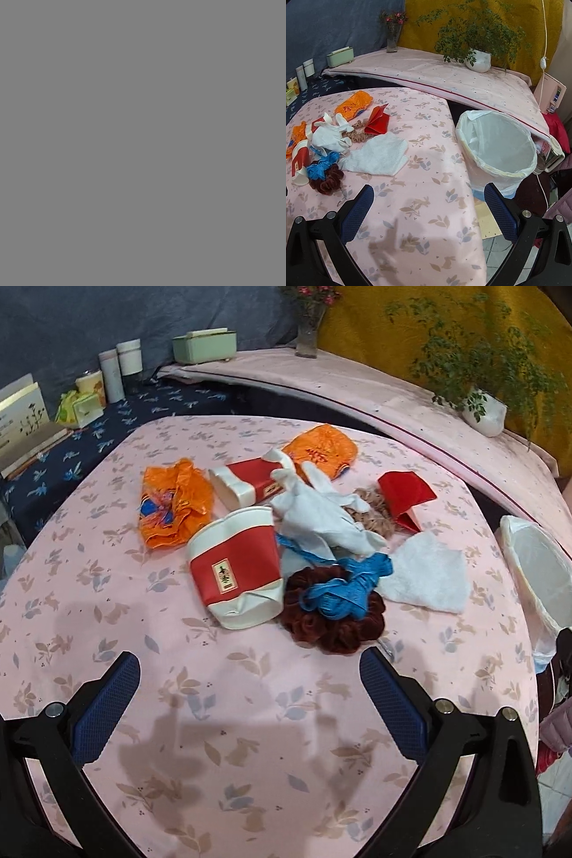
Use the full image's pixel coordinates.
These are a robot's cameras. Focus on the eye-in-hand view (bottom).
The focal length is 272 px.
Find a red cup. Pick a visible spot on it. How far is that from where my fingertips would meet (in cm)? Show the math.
Where the fingertips would meet: at (247, 642), depth ≈ 13.1 cm
Red cup: at (236, 568), depth ≈ 22.2 cm
Forward = object depth - fingertip depth = 22.2 - 13.1 = 9.1 cm
Right of the fingertips ≈ -0.9 cm
Down from the fingertips ≈ -3.8 cm
Straight-line distance = √(forward² + right² + down²) = √(9.1² + (-0.9)² + (-3.8)²) = 9.9 cm
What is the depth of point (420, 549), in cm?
25.3
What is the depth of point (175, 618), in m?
0.229
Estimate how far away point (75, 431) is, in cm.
55.1
